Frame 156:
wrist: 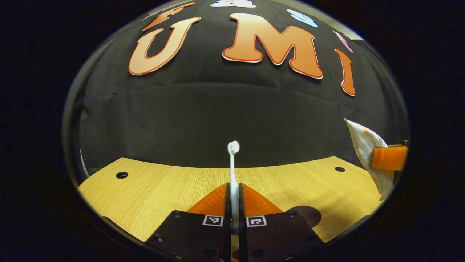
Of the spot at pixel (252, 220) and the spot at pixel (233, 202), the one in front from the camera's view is the spot at pixel (252, 220).
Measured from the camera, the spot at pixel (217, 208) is 71 millimeters away.
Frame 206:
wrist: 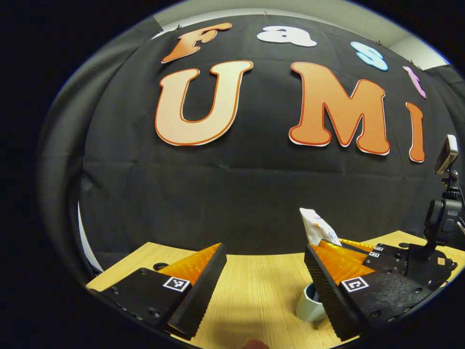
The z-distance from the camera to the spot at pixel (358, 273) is 56 millimeters.
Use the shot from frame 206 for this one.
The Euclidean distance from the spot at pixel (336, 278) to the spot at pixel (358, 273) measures 17 millimeters.
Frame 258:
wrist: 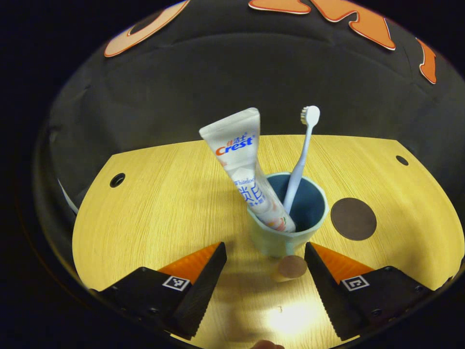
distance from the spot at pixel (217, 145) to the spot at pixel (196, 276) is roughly 105 millimeters
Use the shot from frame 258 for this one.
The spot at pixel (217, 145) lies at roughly 110 millimeters from the camera.
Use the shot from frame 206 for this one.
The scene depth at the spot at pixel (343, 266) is 71 millimeters.
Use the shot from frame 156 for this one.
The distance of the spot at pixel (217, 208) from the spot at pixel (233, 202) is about 19 millimeters.
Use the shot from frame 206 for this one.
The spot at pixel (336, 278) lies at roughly 61 millimeters from the camera.
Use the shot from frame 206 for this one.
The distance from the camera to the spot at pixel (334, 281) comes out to 57 millimeters.
